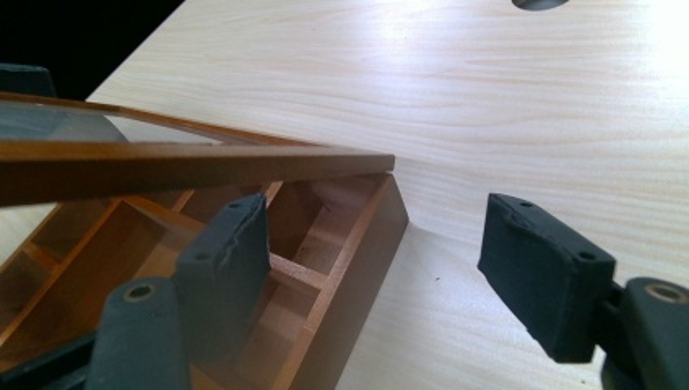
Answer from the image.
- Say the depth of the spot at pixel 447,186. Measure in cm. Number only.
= 23
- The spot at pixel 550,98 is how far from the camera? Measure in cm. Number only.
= 24
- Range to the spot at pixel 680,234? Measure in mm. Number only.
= 174
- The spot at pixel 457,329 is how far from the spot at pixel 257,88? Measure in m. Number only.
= 0.30
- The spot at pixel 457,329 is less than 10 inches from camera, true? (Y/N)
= Y
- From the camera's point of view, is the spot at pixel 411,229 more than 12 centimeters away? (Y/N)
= Y
